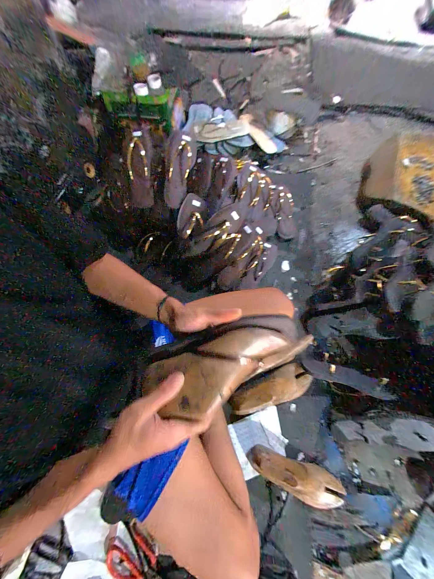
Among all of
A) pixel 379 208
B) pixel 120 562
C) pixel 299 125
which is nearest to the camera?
pixel 120 562

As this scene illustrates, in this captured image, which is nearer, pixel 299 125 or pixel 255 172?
pixel 255 172

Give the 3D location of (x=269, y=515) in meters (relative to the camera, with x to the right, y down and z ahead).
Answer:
(0.126, 0.538, 0.464)

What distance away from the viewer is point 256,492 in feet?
1.57

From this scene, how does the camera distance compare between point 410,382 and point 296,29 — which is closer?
point 410,382

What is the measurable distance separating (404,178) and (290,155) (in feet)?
1.43

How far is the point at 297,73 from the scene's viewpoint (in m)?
1.07

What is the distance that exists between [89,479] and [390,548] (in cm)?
69.3

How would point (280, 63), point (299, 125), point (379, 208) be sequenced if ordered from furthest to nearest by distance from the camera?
point (280, 63), point (299, 125), point (379, 208)

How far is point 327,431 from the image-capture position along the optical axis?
52.6 cm

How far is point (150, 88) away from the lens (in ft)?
2.25

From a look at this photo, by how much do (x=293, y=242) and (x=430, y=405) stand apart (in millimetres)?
559

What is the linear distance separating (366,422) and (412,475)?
17.4 centimetres

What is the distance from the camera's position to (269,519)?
460mm

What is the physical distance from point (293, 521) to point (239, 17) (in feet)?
7.23

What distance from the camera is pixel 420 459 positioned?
49.9 cm

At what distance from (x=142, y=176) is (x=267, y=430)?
0.83 m

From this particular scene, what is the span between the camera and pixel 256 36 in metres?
1.19

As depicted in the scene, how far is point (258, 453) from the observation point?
1.561 ft

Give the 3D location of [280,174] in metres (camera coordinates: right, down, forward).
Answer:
(0.280, -0.509, 0.859)

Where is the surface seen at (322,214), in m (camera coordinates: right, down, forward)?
(0.420, -0.298, 0.773)

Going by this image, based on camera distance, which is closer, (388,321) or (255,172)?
(388,321)

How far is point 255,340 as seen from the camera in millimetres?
272
